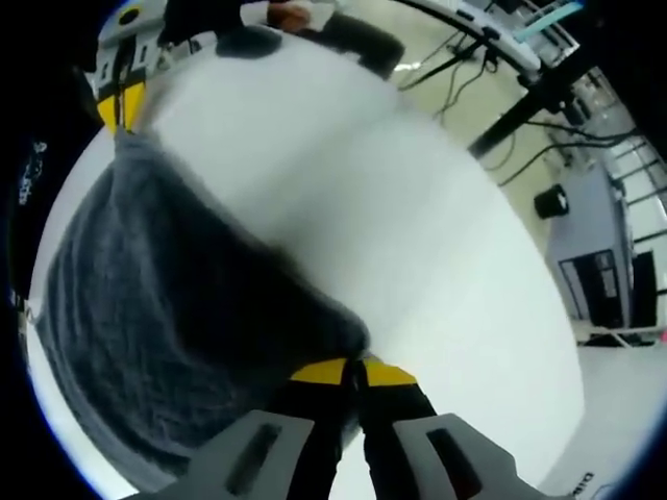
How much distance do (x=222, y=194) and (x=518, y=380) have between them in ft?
1.097

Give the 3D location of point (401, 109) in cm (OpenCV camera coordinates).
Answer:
(5.5, -15.2, 18.2)

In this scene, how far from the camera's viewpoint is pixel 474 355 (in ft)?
0.510

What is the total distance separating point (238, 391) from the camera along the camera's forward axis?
10.2 cm

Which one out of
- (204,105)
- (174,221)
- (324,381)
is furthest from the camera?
(204,105)

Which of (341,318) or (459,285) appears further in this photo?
(459,285)

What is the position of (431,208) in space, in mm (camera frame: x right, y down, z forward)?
(68, -42, 167)

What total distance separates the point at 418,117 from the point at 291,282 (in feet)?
0.658

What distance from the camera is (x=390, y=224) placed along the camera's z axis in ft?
0.513

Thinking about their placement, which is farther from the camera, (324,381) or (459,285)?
(459,285)

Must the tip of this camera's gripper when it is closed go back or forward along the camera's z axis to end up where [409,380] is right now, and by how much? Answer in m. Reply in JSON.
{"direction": "back", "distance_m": 0.040}

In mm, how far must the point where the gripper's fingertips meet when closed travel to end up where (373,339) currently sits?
14

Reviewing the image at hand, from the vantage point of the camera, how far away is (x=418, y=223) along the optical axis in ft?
0.531

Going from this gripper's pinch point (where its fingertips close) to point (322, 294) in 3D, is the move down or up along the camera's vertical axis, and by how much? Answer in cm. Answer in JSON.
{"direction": "up", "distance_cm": 3.4}

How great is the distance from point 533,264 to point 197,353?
322 millimetres

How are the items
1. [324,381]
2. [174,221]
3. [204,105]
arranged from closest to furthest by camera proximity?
[324,381], [174,221], [204,105]

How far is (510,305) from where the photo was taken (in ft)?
0.566

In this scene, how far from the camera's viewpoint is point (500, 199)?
0.629 feet

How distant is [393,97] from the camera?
184 mm

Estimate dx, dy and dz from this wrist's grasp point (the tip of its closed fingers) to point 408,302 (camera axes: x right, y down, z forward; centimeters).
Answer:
(3.1, -2.6, 2.2)

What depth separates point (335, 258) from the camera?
14.4cm

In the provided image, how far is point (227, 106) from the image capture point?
0.476 feet

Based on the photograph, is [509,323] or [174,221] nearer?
[174,221]

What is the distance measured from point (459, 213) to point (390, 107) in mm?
123

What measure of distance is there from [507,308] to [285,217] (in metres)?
0.212

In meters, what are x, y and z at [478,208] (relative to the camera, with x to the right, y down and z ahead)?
(0.125, -0.049, 0.180)

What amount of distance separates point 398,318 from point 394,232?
0.198ft
